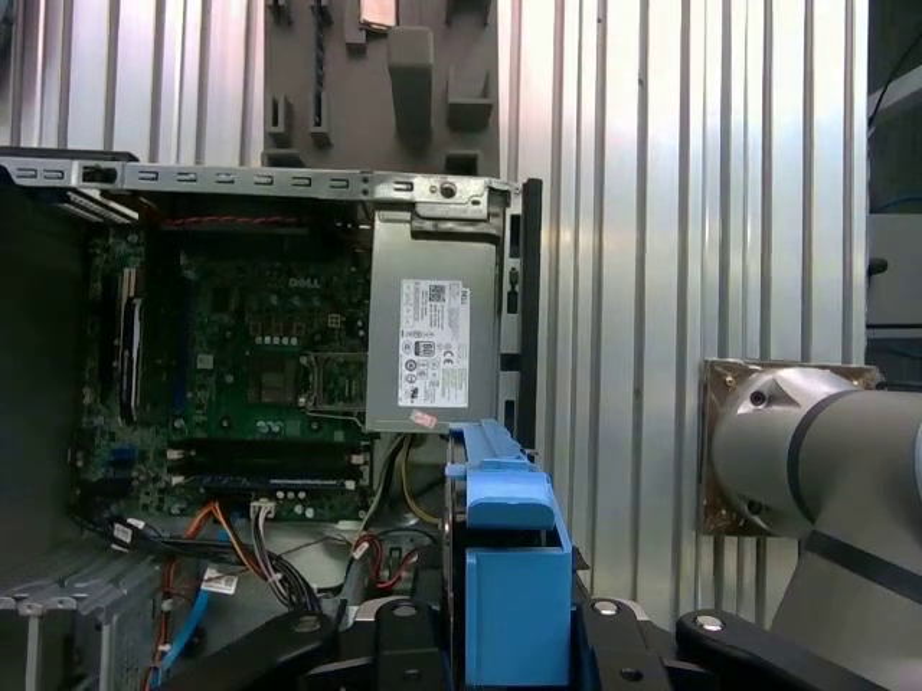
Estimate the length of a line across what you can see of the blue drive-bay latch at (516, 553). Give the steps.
Physical size ≈ 2.1 cm
Endpoints: (466, 558), (571, 549)
Apparent size = √((571 - 466)² + (558 - 549)²) = 105 px
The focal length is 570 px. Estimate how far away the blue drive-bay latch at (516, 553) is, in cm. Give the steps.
Depth = focal length · physical size / apparent size = 570 · 2.1 / 105 = 11.4 cm
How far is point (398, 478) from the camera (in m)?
0.492
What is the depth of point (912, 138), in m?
1.426
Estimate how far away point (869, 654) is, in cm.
31.8
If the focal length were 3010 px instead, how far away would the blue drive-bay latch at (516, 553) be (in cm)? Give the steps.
Depth = focal length · physical size / apparent size = 3010 · 2.1 / 105 = 60.2 cm
